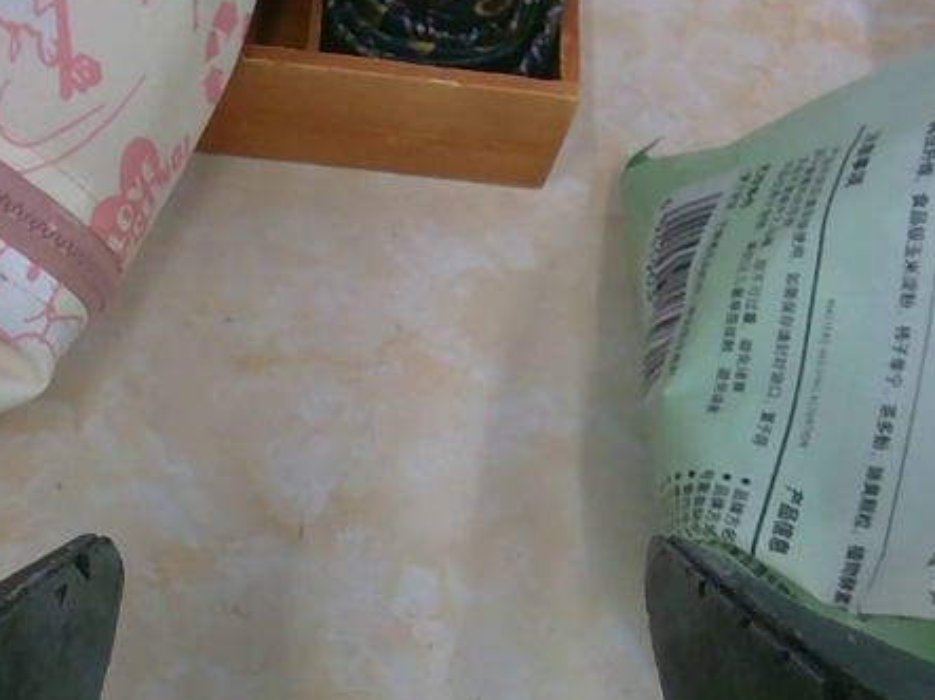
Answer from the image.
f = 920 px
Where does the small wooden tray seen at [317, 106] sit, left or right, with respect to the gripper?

left

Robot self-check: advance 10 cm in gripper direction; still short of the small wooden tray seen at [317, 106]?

yes

